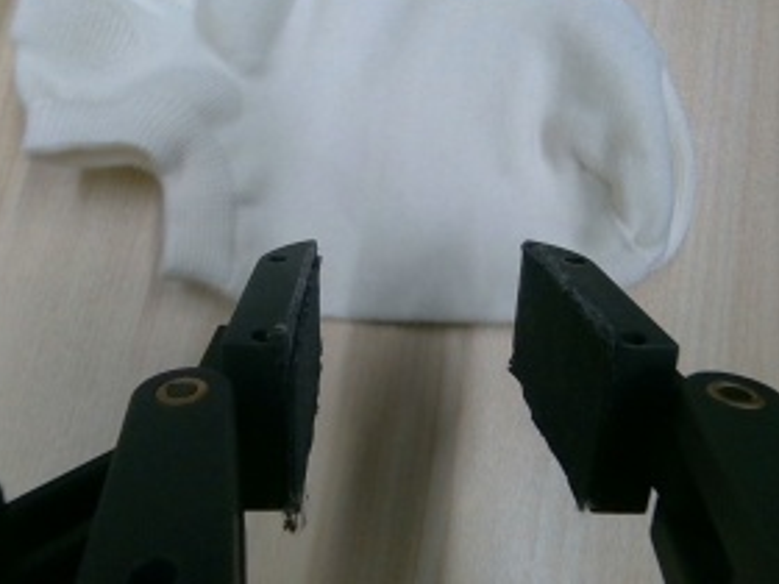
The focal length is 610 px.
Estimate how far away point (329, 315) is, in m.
0.133
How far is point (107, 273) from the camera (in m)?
0.132
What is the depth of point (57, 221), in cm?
13.4
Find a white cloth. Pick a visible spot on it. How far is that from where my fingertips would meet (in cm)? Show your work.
Where the fingertips would meet: at (418, 290), depth ≈ 11.4 cm
White cloth: at (418, 118), depth ≈ 14.2 cm
Forward = object depth - fingertip depth = 14.2 - 11.4 = 2.8 cm
Right of the fingertips ≈ 0.3 cm
Down from the fingertips ≈ -3.9 cm
Straight-line distance = √(forward² + right² + down²) = √(2.8² + 0.3² + (-3.9)²) = 4.8 cm
